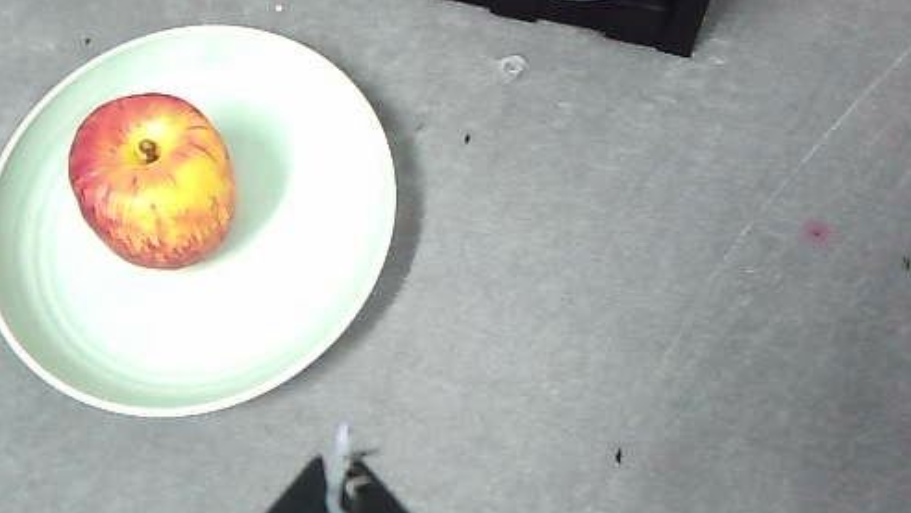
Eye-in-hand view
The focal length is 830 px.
> To drag the apple toward the middle of the image, which side of it do you hold, left or right?
right
> Would turning the camera right swing it away from or toward the apple?
away from
> Would it be a mistake to say the green plate located at x=132, y=339 is bigger than the apple?
no
